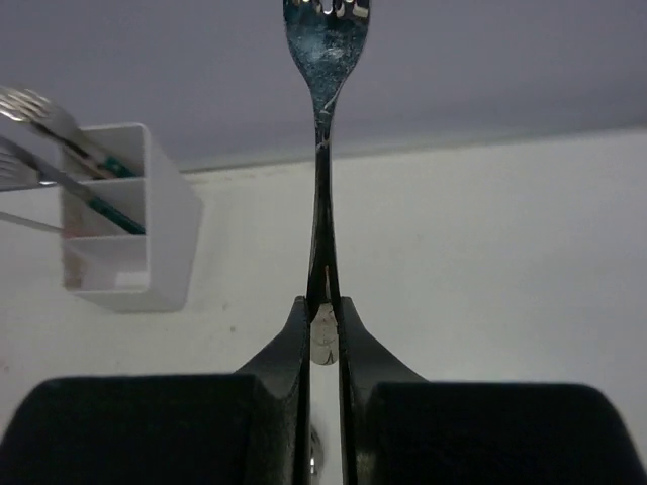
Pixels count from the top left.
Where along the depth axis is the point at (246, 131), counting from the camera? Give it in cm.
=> 50.7 centimeters.
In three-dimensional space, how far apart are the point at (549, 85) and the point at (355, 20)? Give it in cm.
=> 44.2 centimeters.
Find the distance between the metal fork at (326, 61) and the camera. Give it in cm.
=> 10.9 centimeters.
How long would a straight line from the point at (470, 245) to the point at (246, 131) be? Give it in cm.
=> 30.7 centimeters.
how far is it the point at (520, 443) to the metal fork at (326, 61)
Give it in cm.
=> 10.4 centimeters.
